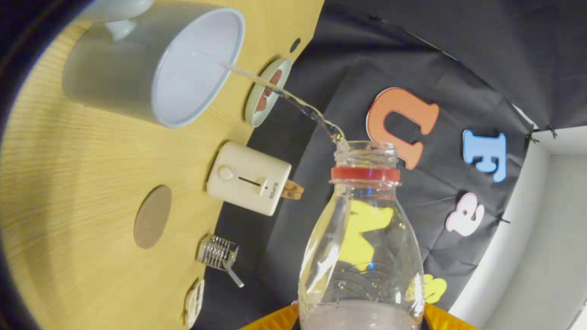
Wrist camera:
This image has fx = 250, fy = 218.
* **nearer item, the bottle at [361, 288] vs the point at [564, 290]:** The bottle at [361, 288]
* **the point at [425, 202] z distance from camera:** 97 centimetres
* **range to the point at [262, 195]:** 48 centimetres
